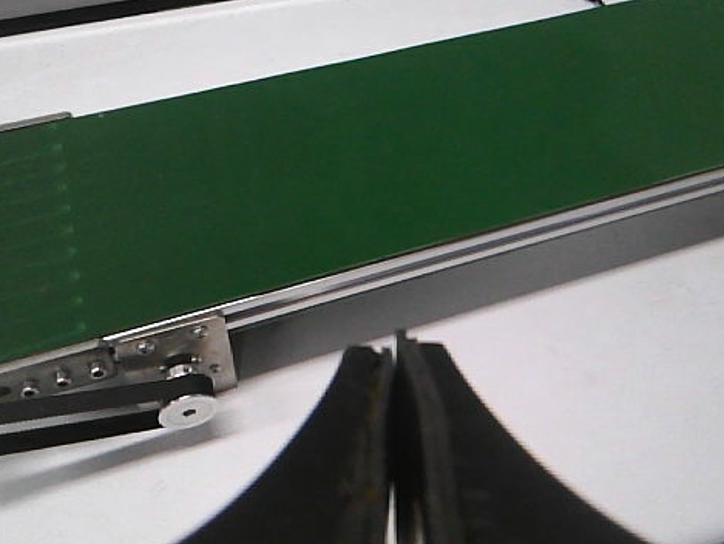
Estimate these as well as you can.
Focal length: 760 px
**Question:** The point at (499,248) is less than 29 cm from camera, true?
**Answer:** nope

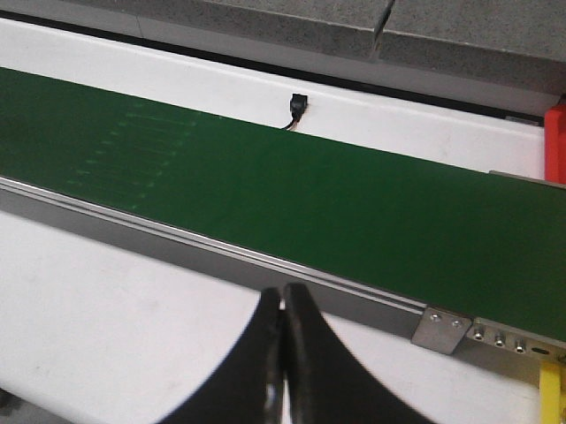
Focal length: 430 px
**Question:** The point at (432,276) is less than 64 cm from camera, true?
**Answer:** yep

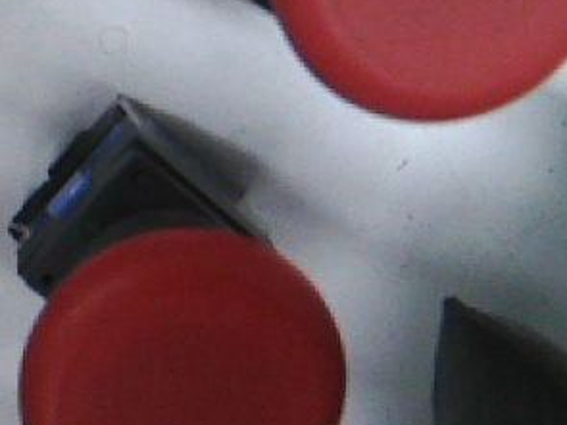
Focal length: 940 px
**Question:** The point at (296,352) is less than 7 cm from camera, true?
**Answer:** nope

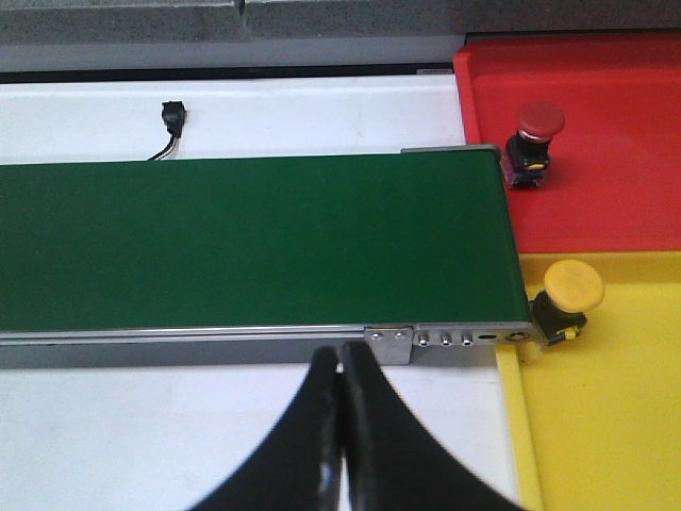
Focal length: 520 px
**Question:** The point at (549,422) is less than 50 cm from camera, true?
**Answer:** yep

